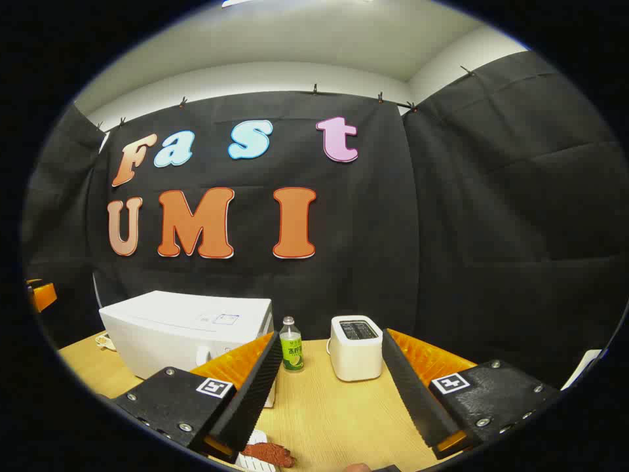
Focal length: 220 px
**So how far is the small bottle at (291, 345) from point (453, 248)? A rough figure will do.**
74 cm

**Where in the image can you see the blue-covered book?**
I don't see any blue-covered book in this image.

